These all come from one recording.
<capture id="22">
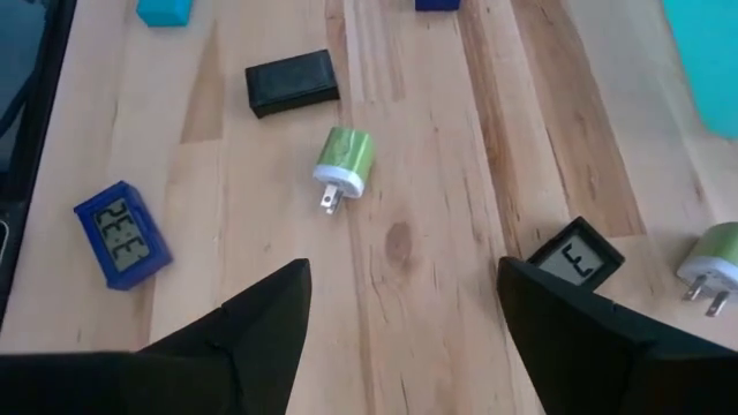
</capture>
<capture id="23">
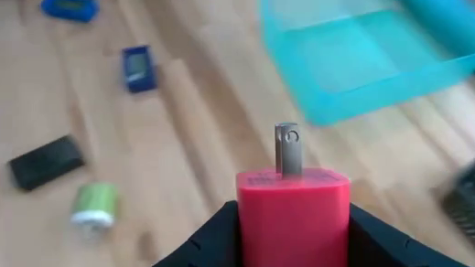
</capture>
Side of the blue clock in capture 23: left.
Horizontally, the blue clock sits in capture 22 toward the left.
